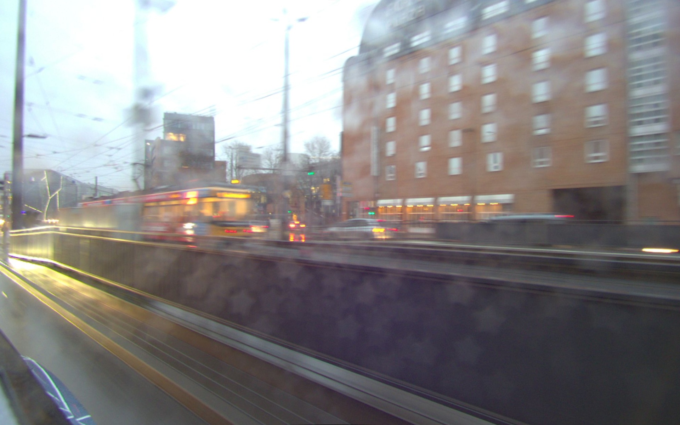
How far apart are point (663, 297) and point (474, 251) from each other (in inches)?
195

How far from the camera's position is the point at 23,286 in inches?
294

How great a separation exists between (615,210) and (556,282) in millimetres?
41447

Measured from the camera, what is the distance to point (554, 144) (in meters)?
29.7

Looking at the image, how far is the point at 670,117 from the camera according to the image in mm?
24854

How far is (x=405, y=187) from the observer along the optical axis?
39.4 meters

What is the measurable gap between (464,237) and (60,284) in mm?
13509

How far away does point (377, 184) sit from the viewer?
42.1 metres

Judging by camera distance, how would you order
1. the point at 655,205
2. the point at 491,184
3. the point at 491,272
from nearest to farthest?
the point at 491,272
the point at 655,205
the point at 491,184

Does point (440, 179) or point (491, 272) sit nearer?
point (491, 272)

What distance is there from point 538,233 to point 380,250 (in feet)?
19.1

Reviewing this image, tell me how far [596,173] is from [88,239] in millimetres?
32943

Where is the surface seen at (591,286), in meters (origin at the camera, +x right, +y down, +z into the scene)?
(5.37, 1.53, 7.41)

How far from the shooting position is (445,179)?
36.3 metres

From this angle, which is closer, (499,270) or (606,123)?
(499,270)

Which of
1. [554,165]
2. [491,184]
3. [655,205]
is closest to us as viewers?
[655,205]

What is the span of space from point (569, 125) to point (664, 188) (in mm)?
7741

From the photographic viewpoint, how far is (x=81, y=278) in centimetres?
711

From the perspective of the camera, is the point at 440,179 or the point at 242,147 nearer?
the point at 242,147

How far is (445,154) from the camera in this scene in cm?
3631

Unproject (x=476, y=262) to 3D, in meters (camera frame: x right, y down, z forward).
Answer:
(4.44, 1.56, 11.09)

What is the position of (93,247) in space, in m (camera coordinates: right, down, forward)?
(-4.41, 0.63, 6.46)

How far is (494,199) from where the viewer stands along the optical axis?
32633 mm
